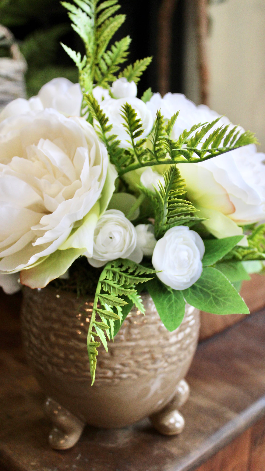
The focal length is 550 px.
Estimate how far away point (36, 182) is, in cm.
40.7
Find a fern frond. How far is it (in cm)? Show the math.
Pixel: (112, 302)
Opposite edges: (92, 384), (130, 260)
Size in pixels = sqrt((130 - 92)^2 + (384 - 260)^2) = 130 px
Real size ≈ 9.2 cm
Depth = focal length * real size / size in pixels = 550 * 9.2 / 130 = 38.9 cm
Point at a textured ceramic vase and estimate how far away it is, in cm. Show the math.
Pixel: (117, 370)
Opposite edges: (24, 344), (188, 387)
Size in pixels = sqrt((188 - 24)^2 + (387 - 344)^2) = 170 px
Real size ≈ 14.2 cm
Depth = focal length * real size / size in pixels = 550 * 14.2 / 170 = 45.9 cm
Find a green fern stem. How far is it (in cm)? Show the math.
Pixel: (92, 322)
Opposite edges: (91, 385), (107, 264)
Size in pixels = sqrt((107 - 91)^2 + (385 - 264)^2) = 122 px
Real size ≈ 8.4 cm
Depth = focal length * real size / size in pixels = 550 * 8.4 / 122 = 37.9 cm
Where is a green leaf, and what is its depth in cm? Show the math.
Pixel: (170, 203)
Opposite edges: (169, 167), (172, 226)
Size in pixels = sqrt((172 - 169)^2 + (226 - 167)^2) = 59 px
Real size ≈ 4.3 cm
Depth = focal length * real size / size in pixels = 550 * 4.3 / 59 = 40.1 cm
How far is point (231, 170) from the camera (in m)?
0.411
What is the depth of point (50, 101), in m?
0.479
